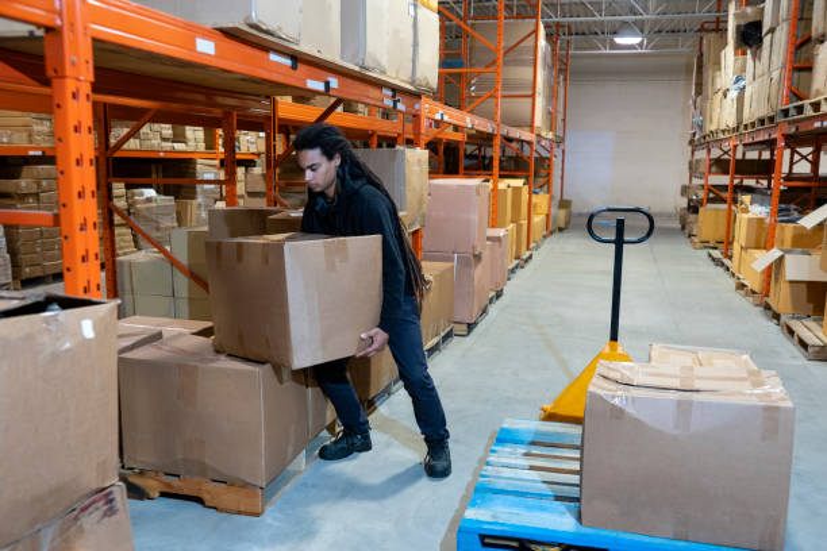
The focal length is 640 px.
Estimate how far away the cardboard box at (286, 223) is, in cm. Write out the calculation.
Opposite edges: (266, 222), (301, 220)
Actual size ~ 20.4 cm
Size in the image = sqrt((301 - 266)**2 + (222 - 220)**2) = 35 px
Distance = focal length * actual size / size in the image = 640 * 20.4 / 35 = 373.0 cm
